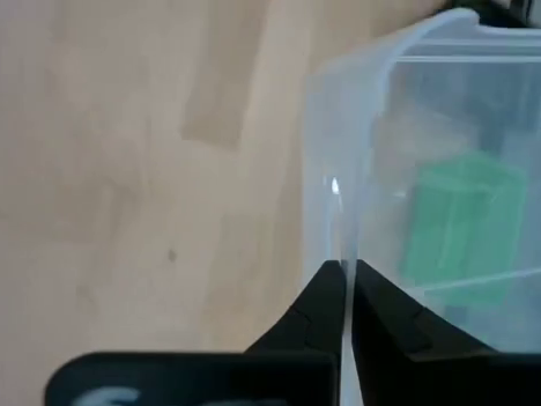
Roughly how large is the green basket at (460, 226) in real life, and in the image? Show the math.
Actual size ~ 9.6 cm
Edges: (455, 281), (475, 152)
Size in pixels = sqrt((475 - 455)**2 + (281 - 152)**2) = 131 px
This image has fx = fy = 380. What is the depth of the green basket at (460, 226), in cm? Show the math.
Depth = focal length * actual size / size in pixels = 380 * 9.6 / 131 = 27.8 cm
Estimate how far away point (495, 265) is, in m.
0.279
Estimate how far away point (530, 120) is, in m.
0.240
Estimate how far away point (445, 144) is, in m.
0.240
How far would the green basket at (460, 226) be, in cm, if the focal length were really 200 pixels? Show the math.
Depth = focal length * actual size / size in pixels = 200 * 9.6 / 131 = 14.7 cm
